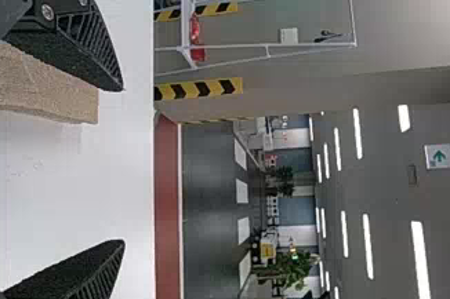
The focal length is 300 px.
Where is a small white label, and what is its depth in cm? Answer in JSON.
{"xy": [438, 152], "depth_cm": 284.2}
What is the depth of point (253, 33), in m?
2.275
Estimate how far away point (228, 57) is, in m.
2.280
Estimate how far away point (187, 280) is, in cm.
312.2
